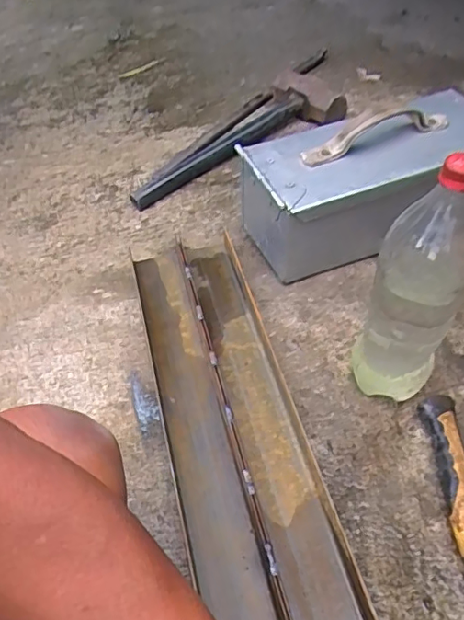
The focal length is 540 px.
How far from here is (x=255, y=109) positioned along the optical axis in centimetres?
107.2

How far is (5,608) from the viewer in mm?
226

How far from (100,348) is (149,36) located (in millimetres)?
952

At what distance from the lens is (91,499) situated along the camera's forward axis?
23.8 cm

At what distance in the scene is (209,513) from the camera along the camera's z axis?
0.55m

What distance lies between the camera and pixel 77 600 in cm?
22.7

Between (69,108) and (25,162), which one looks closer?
(25,162)

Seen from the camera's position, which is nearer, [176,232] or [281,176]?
[281,176]

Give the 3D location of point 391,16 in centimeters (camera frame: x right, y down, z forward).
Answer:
(35.3, -64.8, 129.5)

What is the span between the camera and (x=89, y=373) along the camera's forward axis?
0.72m

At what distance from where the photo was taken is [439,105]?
78.8 centimetres

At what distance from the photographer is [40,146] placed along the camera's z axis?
1.11 metres

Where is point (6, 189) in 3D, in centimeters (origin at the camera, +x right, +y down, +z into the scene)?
(-43.3, -23.0, 104.4)

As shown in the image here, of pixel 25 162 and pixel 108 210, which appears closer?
pixel 108 210

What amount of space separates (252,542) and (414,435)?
223 mm

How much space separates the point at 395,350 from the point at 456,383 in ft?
0.42

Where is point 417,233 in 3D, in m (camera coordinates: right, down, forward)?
(0.160, -0.065, 0.489)

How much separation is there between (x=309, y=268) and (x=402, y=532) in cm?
37.2

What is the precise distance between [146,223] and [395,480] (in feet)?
1.88

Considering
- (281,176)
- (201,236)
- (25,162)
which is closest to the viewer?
(281,176)

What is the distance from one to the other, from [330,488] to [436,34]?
3.531 ft

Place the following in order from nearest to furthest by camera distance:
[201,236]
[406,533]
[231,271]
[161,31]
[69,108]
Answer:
1. [406,533]
2. [231,271]
3. [201,236]
4. [69,108]
5. [161,31]

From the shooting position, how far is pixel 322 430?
0.62 metres
